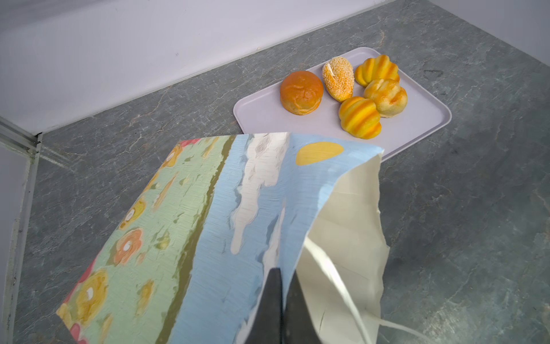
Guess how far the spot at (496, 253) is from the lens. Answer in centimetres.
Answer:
27.8 centimetres
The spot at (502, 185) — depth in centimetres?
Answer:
32.1 centimetres
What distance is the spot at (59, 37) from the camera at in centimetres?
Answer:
37.2 centimetres
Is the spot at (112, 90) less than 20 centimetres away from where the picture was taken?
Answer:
nope
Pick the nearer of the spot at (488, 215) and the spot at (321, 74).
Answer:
the spot at (488, 215)
